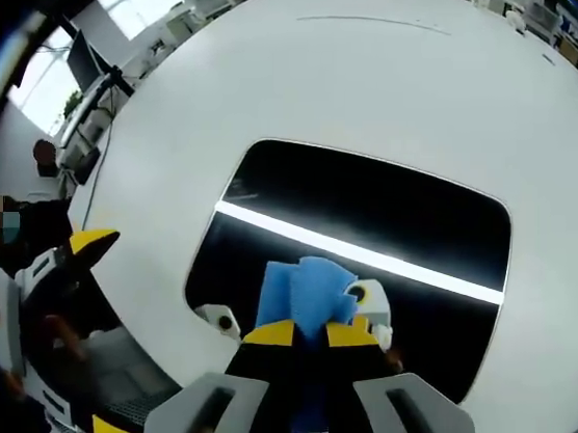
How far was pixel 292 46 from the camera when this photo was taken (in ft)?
0.860

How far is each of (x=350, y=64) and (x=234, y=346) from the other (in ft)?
1.022

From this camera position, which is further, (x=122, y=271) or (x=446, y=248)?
(x=122, y=271)

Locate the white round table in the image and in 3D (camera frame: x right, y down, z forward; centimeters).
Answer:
[370,74], at (8.9, -16.1, 19.6)

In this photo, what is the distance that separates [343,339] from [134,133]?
17.51 inches

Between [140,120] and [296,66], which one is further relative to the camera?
[140,120]

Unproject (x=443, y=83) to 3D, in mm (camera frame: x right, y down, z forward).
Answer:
(172, -154, 167)

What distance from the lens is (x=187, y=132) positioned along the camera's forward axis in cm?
24.5

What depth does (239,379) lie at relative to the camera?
55 mm

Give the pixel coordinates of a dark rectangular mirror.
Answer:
[370,219]

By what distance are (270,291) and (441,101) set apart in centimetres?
23.5

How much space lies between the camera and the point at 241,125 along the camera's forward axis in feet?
0.709

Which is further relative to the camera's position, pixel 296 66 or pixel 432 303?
pixel 296 66

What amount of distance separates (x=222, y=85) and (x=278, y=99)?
0.114 meters

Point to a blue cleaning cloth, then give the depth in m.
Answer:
[308,292], 0.107 m

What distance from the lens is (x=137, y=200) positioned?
23.3 centimetres

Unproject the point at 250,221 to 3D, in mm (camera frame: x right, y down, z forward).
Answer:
(-30, 4, 165)

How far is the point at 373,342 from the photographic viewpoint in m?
0.077

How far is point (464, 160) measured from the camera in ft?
0.444

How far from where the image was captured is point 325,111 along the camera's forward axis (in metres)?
0.190
